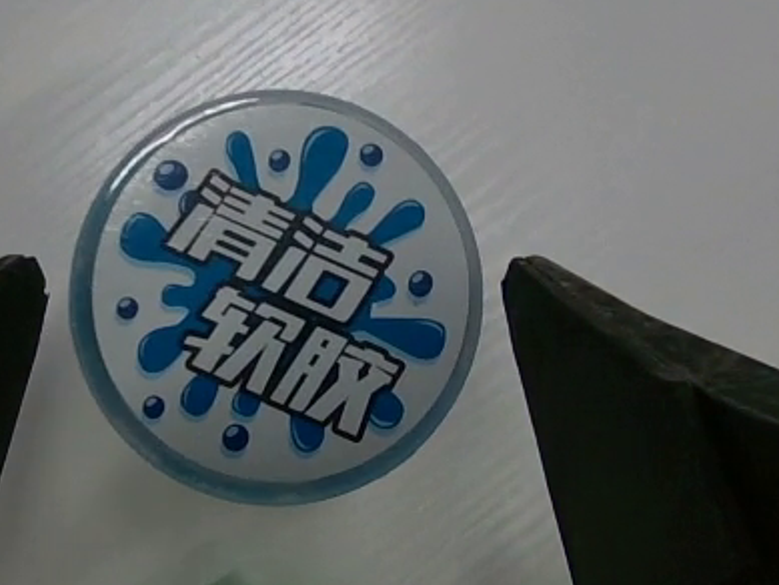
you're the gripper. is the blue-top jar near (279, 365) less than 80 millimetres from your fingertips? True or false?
True.
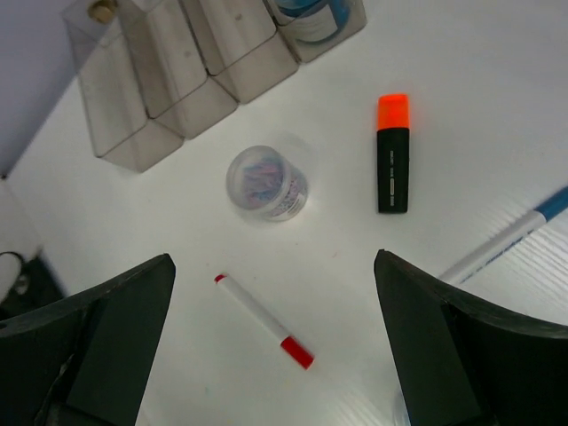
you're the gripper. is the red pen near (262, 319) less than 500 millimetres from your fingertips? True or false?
True.
